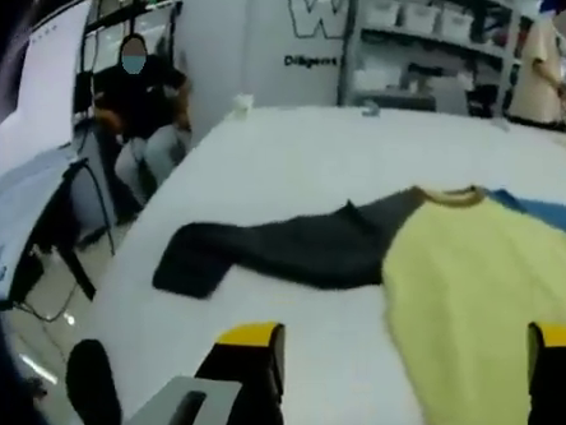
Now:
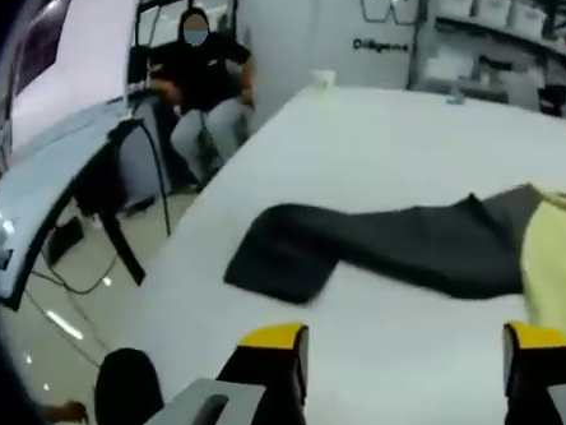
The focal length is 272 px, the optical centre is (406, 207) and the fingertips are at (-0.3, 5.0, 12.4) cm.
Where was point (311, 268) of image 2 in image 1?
[211, 272]
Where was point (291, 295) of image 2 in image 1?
[195, 293]
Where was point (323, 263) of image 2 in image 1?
[220, 267]
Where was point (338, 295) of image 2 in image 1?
[230, 291]
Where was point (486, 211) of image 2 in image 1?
[361, 215]
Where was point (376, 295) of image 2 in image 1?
[260, 290]
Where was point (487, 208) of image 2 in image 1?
[363, 212]
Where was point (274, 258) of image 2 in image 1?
[187, 266]
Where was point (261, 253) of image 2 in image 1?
[178, 262]
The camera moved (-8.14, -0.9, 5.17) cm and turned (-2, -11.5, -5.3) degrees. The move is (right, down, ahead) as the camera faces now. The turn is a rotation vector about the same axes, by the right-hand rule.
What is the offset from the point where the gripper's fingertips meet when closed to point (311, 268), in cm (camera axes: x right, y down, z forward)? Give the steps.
In image 1: (211, 272)
Lens distortion: too large to triangulate
Depth by eye ≈ 21.7 cm
Right of the camera ≈ -8.0 cm
Down from the camera ≈ 5.2 cm
From the fingertips = (right, down, depth) - fingertips = (-8.0, 5.2, 21.7) - (-0.3, 5.0, 12.4) = (-7.7, 0.2, 9.3) cm
Is that point where the fingertips would close? no
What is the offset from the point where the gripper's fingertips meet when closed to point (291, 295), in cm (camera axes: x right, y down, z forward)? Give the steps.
In image 1: (195, 293)
Lens distortion: too large to triangulate
Depth by eye ≈ 19.5 cm
Right of the camera ≈ -9.2 cm
Down from the camera ≈ 7.0 cm
From the fingertips = (right, down, depth) - fingertips = (-9.2, 7.0, 19.5) - (-0.3, 5.0, 12.4) = (-8.9, 2.0, 7.1) cm
Is that point where the fingertips would close? no
